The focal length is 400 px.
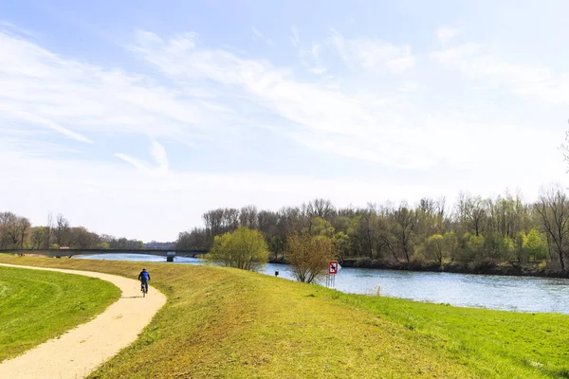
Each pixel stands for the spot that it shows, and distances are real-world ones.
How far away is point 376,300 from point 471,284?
125 ft

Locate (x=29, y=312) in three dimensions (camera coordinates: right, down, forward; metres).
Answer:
(-16.81, 8.11, 26.62)

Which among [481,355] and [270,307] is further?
[270,307]

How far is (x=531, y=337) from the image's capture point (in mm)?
17766

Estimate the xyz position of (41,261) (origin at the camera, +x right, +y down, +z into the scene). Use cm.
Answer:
(-4229, 1245, 7012)

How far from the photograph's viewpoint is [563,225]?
7631cm

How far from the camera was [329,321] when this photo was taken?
47.2ft

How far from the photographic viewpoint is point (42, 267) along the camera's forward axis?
59.8 metres

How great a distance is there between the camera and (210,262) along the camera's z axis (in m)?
59.8

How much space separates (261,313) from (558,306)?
3304 centimetres

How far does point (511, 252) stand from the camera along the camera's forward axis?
77.6 metres

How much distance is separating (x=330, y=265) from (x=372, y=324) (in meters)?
24.0

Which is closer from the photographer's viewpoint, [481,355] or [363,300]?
[481,355]

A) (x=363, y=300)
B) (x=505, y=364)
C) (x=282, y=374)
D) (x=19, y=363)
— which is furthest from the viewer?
(x=363, y=300)

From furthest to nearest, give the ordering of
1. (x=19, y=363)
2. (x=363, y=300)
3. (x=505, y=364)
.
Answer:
(x=363, y=300), (x=19, y=363), (x=505, y=364)

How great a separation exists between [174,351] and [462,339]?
33.0 feet

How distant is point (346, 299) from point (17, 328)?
17.0m

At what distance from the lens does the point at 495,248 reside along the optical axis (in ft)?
260

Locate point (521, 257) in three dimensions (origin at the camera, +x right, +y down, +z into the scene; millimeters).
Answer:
(44945, 12880, 76625)

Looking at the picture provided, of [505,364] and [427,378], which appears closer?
[427,378]

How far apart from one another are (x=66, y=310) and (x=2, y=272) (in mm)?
32880

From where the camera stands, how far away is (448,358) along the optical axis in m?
11.1

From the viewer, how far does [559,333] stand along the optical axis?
1861cm
